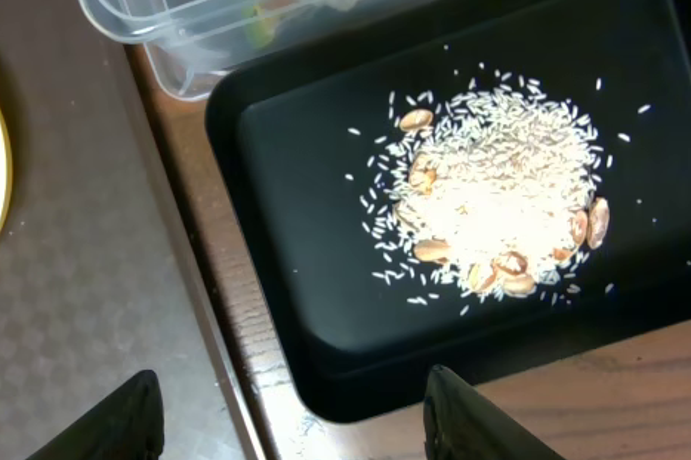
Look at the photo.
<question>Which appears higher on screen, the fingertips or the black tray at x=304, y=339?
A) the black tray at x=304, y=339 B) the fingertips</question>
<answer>A</answer>
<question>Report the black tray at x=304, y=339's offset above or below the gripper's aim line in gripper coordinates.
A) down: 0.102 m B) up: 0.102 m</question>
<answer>A</answer>
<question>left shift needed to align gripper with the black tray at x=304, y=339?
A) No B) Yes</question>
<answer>A</answer>
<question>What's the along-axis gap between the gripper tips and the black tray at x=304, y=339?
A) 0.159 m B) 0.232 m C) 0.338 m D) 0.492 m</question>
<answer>A</answer>
